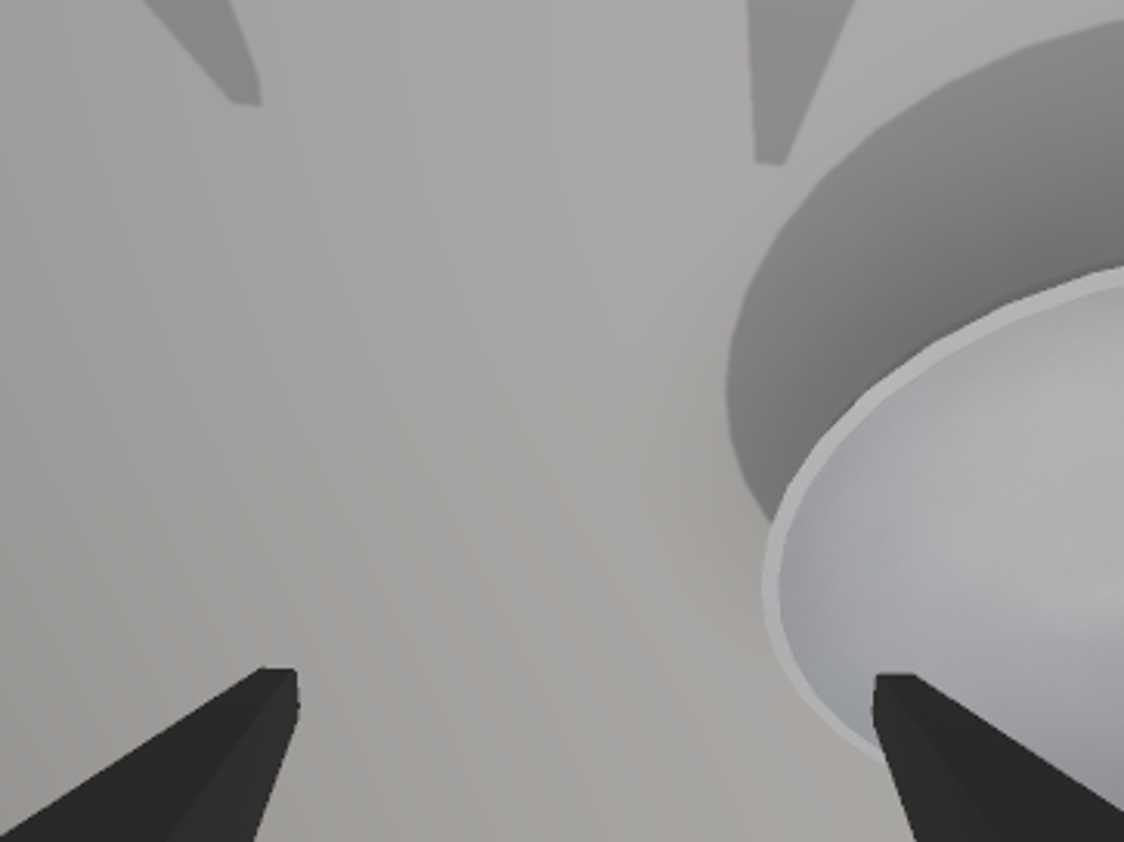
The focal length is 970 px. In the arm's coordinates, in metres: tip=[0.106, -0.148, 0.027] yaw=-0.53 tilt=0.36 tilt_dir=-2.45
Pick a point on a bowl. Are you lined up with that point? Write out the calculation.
Bowl: at (1103, 527)
Spot straight below the gripper: (637, 354)
Error right in the picture ≈ 0.094 m
Error up in the picture ≈ -0.030 m
Picture right, in the arm's axes = (cos(yaw), sin(yaw)) = (cos(-0.53), sin(-0.53)) = (0.863, -0.506)
Picture up, in the arm's axes = (-sin(yaw), cos(yaw)) = (0.506, 0.863)
Move = error right × picture right + error up × picture up = 0.094 × (0.863, -0.506) + (-0.030) × (0.506, 0.863) = (0.066, -0.073) m
Target = tip + move = (0.106, -0.148) + (0.066, -0.073) = (0.172, -0.221) m
Length of the move = √(0.066² + (-0.073)²) = 0.098 m
Lined up (within 0.02 m)? 0.098 ≥ 0.02, so no
